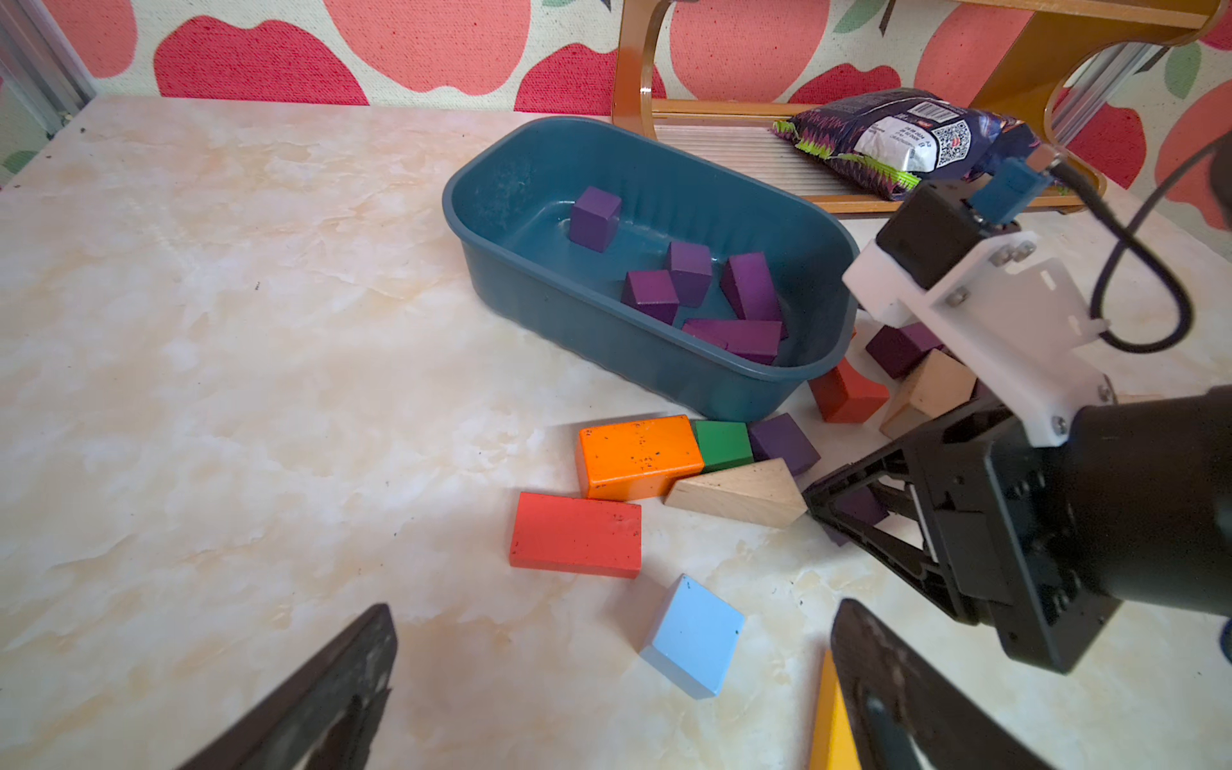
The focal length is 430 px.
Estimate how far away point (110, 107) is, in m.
0.369
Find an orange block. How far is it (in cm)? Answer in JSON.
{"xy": [631, 455], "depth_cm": 21.0}
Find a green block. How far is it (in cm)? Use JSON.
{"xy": [720, 437], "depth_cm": 23.8}
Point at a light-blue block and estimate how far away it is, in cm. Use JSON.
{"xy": [695, 632], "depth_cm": 17.0}
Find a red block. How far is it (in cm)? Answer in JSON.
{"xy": [571, 536], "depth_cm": 19.8}
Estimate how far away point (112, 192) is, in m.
0.309
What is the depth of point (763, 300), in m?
0.304
